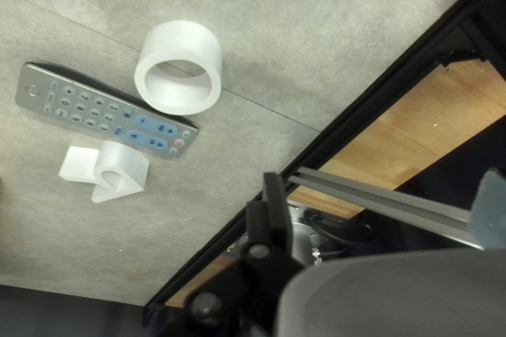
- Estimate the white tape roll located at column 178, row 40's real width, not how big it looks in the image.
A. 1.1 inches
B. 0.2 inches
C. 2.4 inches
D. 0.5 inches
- C. 2.4 inches
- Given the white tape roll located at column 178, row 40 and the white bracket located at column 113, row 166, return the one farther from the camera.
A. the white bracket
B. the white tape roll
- A. the white bracket
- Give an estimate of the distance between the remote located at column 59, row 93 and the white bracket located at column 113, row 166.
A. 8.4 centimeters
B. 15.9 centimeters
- A. 8.4 centimeters
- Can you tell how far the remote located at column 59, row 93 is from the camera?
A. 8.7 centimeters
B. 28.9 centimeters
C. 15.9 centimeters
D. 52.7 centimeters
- B. 28.9 centimeters
